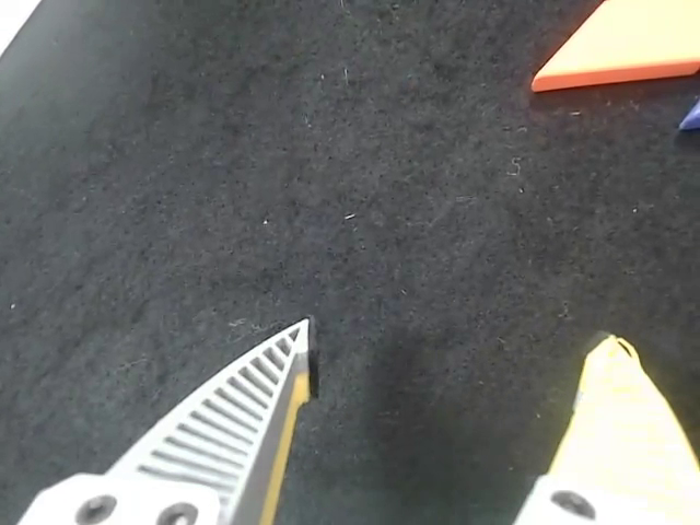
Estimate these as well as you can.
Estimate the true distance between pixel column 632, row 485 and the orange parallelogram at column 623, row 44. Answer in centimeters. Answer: 12.8cm
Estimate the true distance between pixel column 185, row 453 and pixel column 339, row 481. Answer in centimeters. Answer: 6.6cm
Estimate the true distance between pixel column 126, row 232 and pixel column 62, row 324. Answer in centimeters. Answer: 3.5cm
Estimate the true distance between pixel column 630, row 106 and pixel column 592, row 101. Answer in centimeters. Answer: 1.1cm
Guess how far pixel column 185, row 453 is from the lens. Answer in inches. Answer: 3.4in
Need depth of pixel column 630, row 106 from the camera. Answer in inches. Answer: 6.0in
